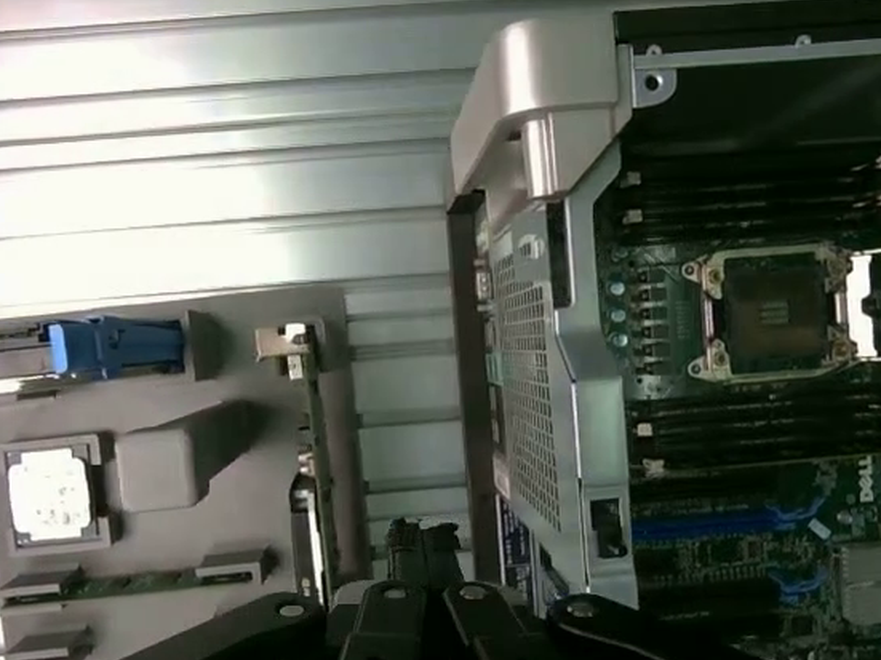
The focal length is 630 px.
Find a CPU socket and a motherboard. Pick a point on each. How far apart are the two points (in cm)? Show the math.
CPU socket: pixel (774, 302), depth ~ 35.6 cm
Motherboard: pixel (749, 266), depth ~ 35.6 cm
Difference across the image ~ 2.6 cm
Depth difference = 35.6 - 35.6 = 0.0 cm
Straight-line distance = sqrt(difference across the image**2 + depth difference**2) = sqrt(2.6**2 + 0.0**2) = 2.6 cm
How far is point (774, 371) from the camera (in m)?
0.357
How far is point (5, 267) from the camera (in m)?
0.369
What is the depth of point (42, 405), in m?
0.361
